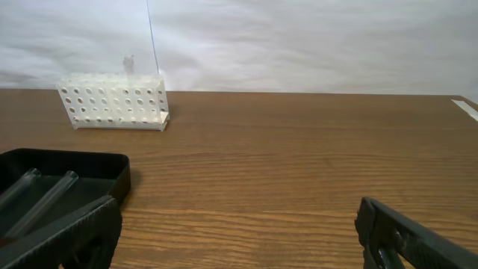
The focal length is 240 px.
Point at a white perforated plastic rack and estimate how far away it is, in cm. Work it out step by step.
Location: (110, 100)
Edges: (62, 100), (166, 102)
Span in the image = sqrt((166 - 62)^2 + (102 - 100)^2) = 104 px
True span ≈ 18.8 cm
Distance from the camera = focal length * true span / span in the image = 240 * 18.8 / 104 = 43.4 cm
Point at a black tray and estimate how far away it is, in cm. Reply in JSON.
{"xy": [101, 168], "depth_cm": 33.9}
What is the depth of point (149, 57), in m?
0.582
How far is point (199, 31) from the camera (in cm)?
55.0
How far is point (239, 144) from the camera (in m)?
0.427
